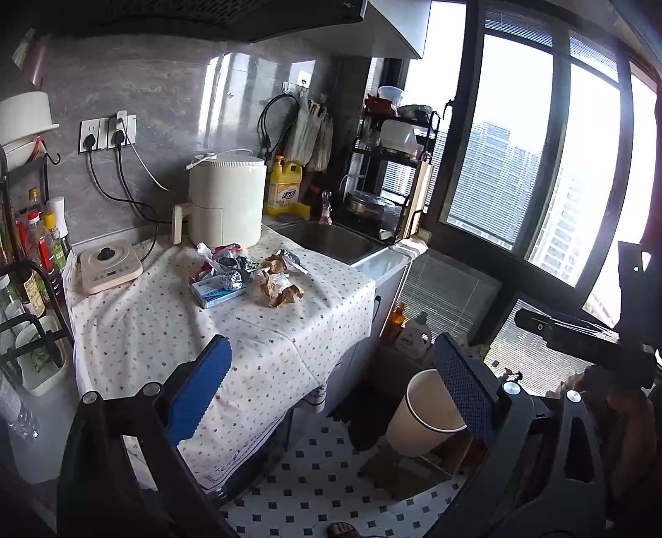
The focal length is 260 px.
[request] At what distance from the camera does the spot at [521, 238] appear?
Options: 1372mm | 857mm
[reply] 857mm
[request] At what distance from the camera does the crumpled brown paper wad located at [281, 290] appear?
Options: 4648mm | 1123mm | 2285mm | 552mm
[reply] 552mm
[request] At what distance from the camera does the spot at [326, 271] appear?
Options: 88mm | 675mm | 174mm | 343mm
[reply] 675mm
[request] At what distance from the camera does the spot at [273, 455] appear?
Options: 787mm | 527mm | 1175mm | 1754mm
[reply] 787mm
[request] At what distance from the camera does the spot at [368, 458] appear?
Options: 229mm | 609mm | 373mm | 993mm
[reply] 993mm
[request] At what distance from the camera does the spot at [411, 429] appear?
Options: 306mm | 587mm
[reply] 587mm
